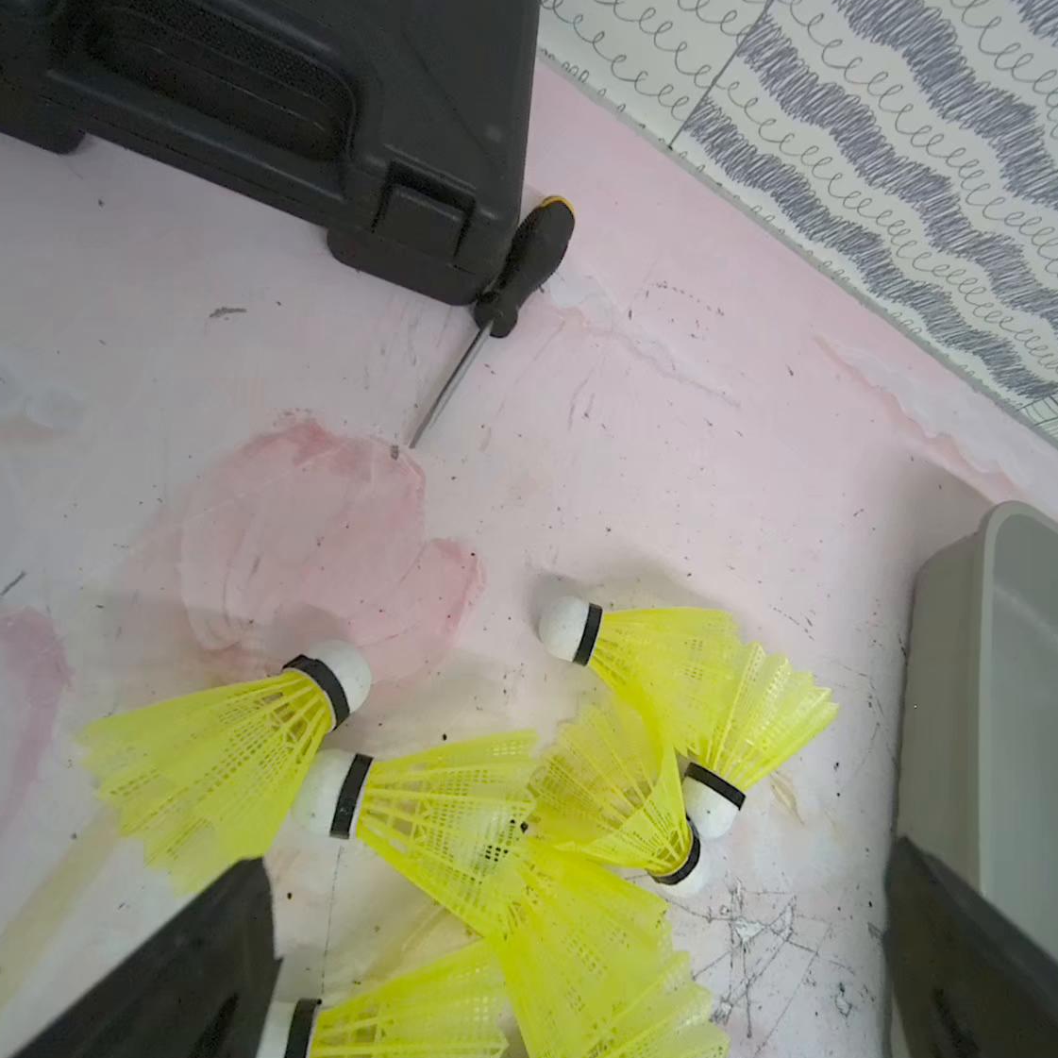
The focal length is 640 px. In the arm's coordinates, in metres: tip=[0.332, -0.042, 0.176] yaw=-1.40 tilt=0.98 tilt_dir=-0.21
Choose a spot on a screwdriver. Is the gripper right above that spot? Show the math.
Screwdriver: pixel (536, 250)
Spot straight below the gripper: (380, 863)
Gap right in the picture ≈ 0.043 m
Gap up in the picture ≈ 0.259 m
Picture right, in the arm's axes = (cos(yaw), sin(yaw)) = (cos(-1.40), sin(-1.40)) = (0.170, -0.985)
Picture up, in the arm's axes = (-sin(yaw), cos(yaw)) = (0.985, 0.170)
Move = gap right × picture right + gap up × picture up = 0.043 × (0.170, -0.985) + 0.259 × (0.985, 0.170) = (0.262, 0.002) m
Goal = tip + move = (0.332, -0.042) + (0.262, 0.002) = (0.594, -0.040) m
Distance to move = √(0.262² + 0.002²) = 0.262 m
Lined up (within 0.02 m)? 0.262 ≥ 0.02, so no
